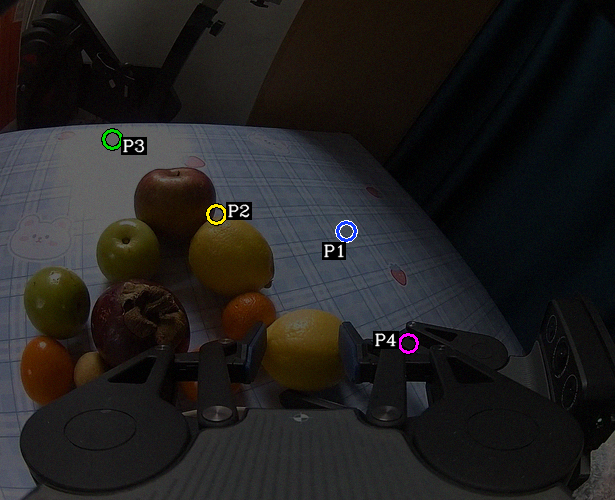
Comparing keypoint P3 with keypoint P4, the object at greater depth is keypoint P3.
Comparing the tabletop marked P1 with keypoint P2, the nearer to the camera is keypoint P2.
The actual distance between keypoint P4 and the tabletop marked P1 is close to 16.9 cm.
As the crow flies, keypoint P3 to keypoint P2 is 17.8 cm.
